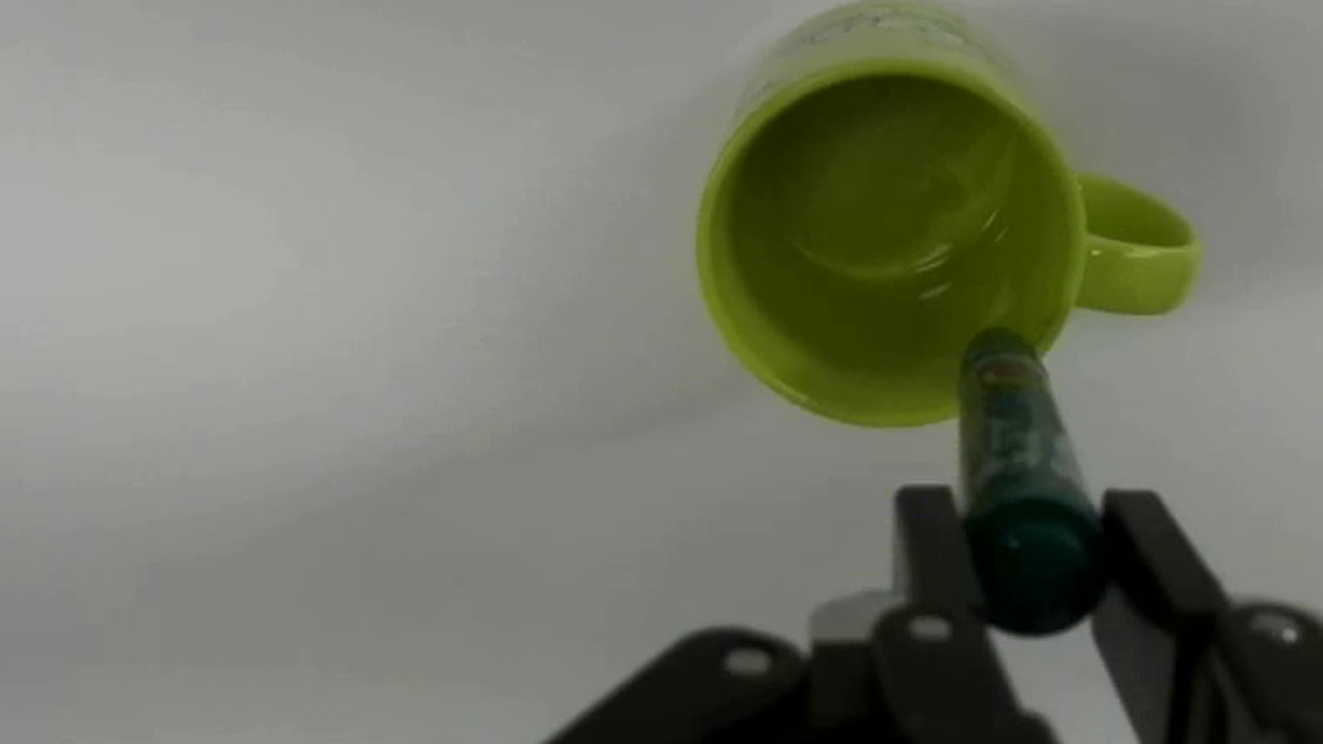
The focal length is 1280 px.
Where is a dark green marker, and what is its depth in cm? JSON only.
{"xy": [1028, 510], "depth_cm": 16.1}
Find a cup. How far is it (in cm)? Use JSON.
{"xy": [904, 218], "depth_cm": 35.3}
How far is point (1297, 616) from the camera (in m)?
0.13
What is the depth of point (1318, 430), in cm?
40.1
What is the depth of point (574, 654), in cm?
45.3
